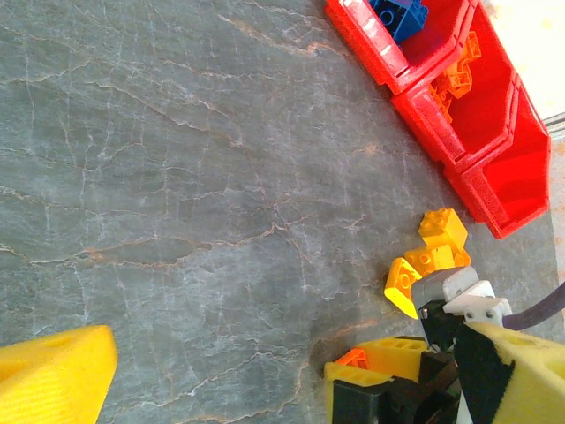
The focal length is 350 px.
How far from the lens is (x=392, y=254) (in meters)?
0.34

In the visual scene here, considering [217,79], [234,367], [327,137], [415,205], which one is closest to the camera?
[234,367]

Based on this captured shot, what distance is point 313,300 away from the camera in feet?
0.89

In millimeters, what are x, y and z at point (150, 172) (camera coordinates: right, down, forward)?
(-78, -25, 212)

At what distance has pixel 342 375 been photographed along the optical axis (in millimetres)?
235

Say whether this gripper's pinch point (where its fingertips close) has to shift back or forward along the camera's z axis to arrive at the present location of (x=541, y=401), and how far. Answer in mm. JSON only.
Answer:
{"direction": "back", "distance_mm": 31}

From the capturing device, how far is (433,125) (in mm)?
371

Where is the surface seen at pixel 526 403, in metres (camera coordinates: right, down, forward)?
(0.048, 0.036, 0.066)

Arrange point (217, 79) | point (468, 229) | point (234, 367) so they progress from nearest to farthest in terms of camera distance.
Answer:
point (234, 367), point (217, 79), point (468, 229)

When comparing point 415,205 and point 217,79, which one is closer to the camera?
point 217,79

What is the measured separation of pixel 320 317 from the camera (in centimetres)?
27.3

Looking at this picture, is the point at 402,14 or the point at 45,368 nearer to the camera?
the point at 45,368

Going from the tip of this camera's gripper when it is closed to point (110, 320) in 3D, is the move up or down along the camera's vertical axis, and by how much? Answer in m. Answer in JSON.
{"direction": "down", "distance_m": 0.023}

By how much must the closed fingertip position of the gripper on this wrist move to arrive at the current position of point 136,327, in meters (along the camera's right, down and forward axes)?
(-0.080, 0.029, 0.097)

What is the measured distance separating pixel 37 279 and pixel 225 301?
10.5 centimetres

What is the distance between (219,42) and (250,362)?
0.761 ft

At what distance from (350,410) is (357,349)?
70 mm

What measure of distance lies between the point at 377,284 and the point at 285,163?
144mm

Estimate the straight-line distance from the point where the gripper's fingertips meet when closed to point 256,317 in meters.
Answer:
0.15

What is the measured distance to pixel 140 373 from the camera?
188 millimetres

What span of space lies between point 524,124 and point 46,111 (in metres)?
0.57

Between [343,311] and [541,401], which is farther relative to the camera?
[343,311]

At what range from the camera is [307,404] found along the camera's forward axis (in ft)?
0.82

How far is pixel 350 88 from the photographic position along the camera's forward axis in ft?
1.16

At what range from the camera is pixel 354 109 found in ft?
1.15

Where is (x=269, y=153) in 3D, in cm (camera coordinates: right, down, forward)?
(-0.7, -4.7, 27.2)

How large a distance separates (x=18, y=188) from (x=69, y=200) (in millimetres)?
22
